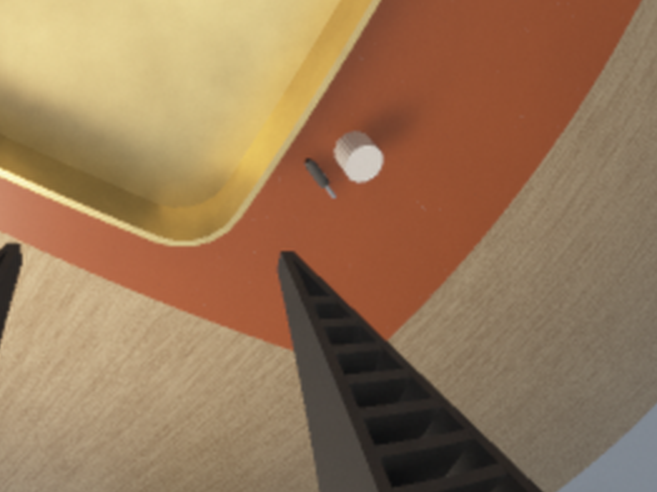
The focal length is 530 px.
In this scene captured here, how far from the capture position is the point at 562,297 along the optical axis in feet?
6.784

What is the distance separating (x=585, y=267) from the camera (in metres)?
2.007

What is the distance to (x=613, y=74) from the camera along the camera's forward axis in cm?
148.8

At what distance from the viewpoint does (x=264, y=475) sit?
2.207 meters

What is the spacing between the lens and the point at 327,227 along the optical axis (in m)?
0.493

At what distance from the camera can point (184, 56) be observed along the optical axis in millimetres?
353

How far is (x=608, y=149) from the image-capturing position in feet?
5.466
